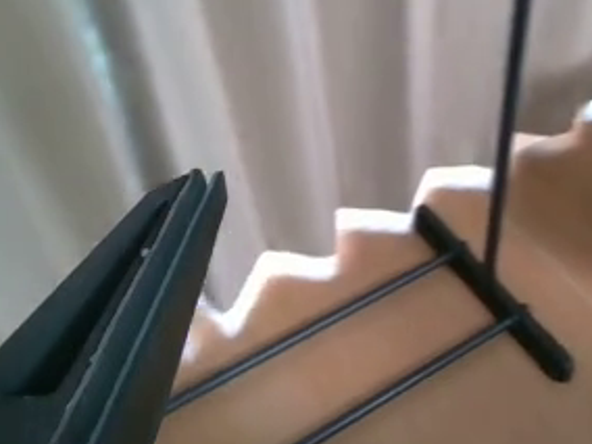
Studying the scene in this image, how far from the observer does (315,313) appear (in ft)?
3.784

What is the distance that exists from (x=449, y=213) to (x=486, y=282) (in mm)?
205

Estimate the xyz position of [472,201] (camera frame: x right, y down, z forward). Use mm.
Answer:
(340, -41, 1286)

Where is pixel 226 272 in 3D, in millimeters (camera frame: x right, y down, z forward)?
(-102, 76, 1080)

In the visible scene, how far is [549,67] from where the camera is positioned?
1.219 m

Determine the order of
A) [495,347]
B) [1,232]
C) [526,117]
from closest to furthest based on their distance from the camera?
[1,232] → [495,347] → [526,117]

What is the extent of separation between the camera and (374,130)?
1112 millimetres

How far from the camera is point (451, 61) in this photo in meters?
1.134

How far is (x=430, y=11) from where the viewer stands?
1048 mm

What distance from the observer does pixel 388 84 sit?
1040 millimetres

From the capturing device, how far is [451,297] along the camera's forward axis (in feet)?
3.728

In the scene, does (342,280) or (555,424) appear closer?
(555,424)

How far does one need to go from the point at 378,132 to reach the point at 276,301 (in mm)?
334

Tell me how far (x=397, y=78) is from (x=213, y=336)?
0.510 metres

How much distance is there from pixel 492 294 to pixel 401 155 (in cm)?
28.0

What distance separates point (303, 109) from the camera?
37.86 inches

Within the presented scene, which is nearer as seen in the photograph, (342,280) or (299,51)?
(299,51)

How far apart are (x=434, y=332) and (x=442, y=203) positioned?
11.72 inches

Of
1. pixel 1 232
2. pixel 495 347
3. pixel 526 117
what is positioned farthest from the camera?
pixel 526 117

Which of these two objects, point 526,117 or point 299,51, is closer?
point 299,51

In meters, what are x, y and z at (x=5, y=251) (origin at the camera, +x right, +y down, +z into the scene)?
(-0.347, 0.035, 0.902)

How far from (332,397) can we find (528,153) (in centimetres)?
66.6

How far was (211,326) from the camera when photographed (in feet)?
3.809
